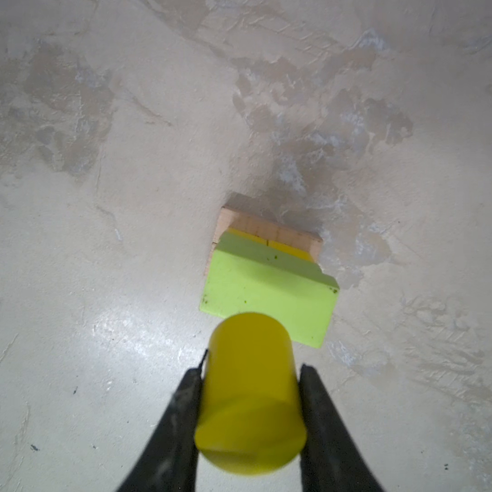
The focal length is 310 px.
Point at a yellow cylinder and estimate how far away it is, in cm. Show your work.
Position in the image: (252, 436)
Opposite edges: (203, 386), (299, 401)
Size in pixels = √((299 - 203)² + (401 - 386)²) = 97 px
True size ≈ 2.6 cm
Depth = focal length × true size / size in pixels = 310 × 2.6 / 97 = 8.3 cm
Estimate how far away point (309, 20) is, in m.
0.212
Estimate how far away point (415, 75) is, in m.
0.211
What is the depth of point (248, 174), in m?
0.226
